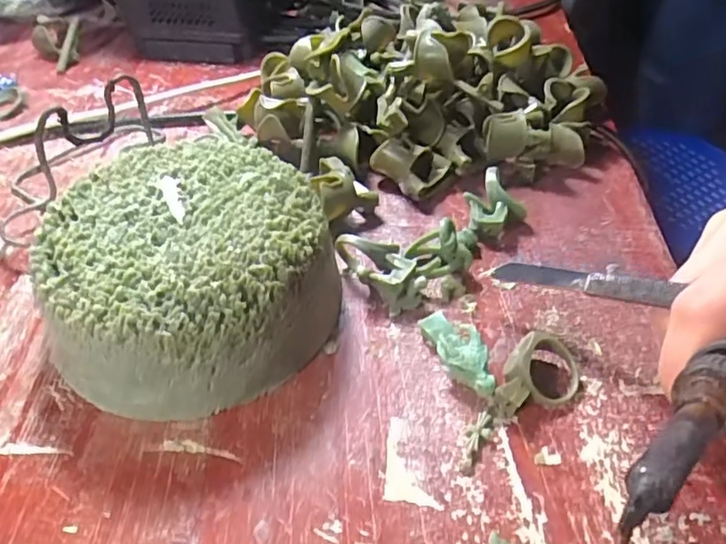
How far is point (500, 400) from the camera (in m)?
0.199
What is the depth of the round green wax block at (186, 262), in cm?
21.7
